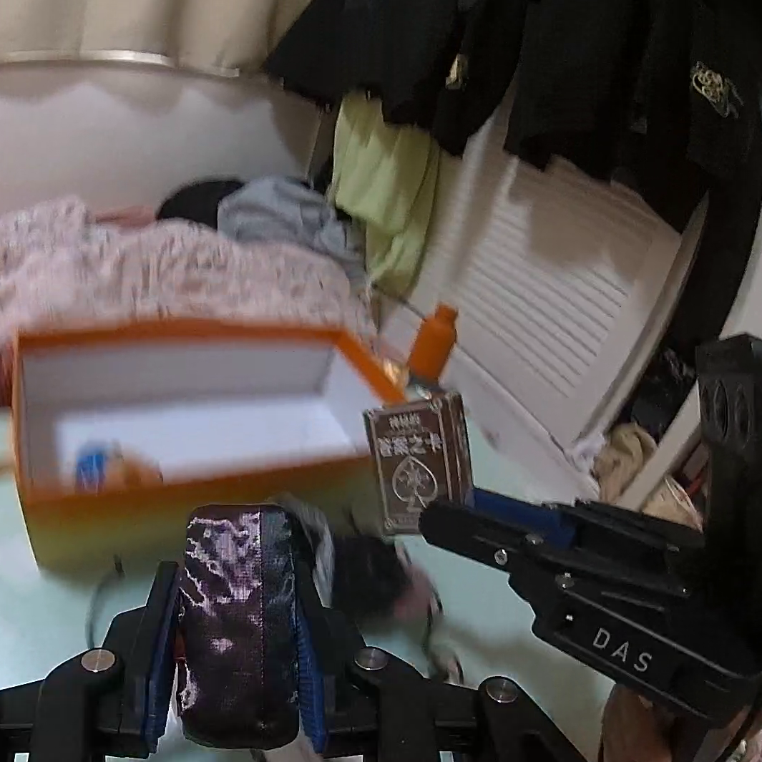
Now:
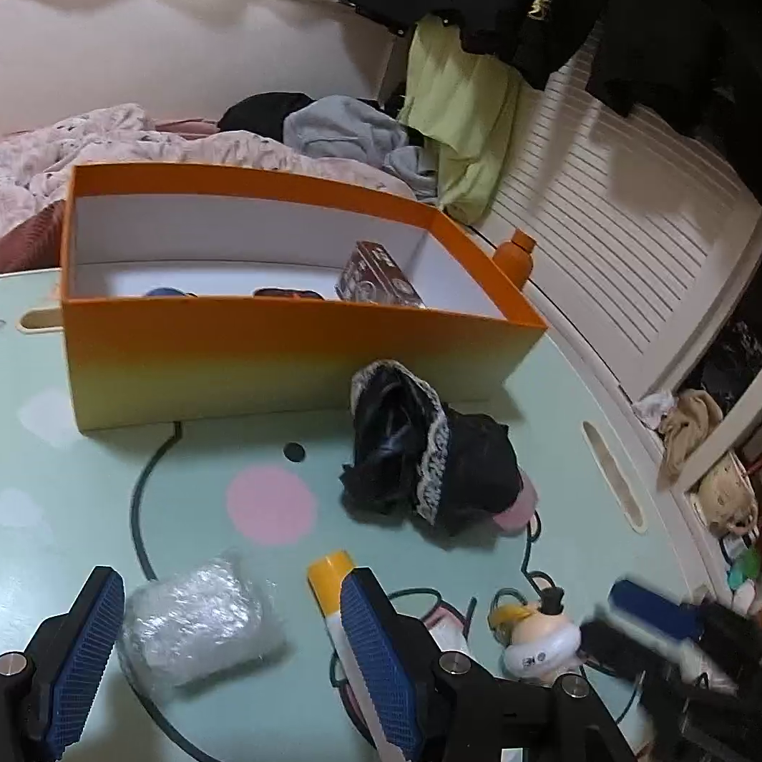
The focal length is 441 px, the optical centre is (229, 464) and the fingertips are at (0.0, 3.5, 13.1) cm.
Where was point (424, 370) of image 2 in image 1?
[322, 498]
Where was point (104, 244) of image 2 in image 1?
[49, 393]
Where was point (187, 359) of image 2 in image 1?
[120, 520]
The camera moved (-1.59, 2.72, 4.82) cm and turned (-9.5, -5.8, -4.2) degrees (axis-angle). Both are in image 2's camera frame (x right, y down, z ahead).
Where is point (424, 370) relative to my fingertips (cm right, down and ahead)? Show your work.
In image 1: (322, 498)
Lens distortion: too large to triangulate
Depth by eye ≈ 19.3 cm
Right of the camera ≈ 9.3 cm
Down from the camera ≈ -4.5 cm
From the fingertips = (right, down, depth) - fingertips = (9.3, -4.5, 19.3) - (0.0, 3.5, 13.1) = (9.3, -8.0, 6.2) cm
Between the fingers? no
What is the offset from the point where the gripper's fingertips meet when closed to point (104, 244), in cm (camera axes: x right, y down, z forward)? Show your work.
In image 1: (49, 393)
Lens distortion: too large to triangulate
Depth by eye ≈ 22.5 cm
Right of the camera ≈ -7.3 cm
Down from the camera ≈ -12.8 cm
From the fingertips = (right, down, depth) - fingertips = (-7.3, -12.8, 22.5) - (0.0, 3.5, 13.1) = (-7.3, -16.3, 9.4) cm
Between the fingers? no
